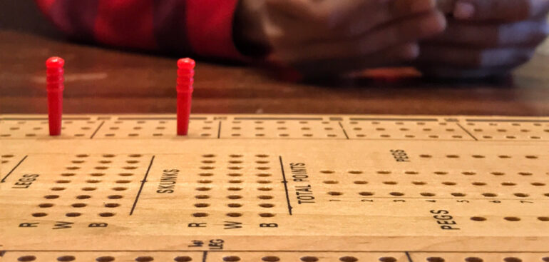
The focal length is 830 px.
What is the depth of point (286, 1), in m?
0.350
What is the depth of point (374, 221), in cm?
19.8
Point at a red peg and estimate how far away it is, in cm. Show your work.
Location: (55, 93)
Opposite edges: (54, 56), (55, 135)
Apparent size = sqrt((55 - 54)^2 + (135 - 56)^2) = 79 px
Real size: about 2.4 cm
Distance = focal length * real size / apparent size = 830 * 2.4 / 79 = 25.2 cm
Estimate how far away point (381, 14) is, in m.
0.340
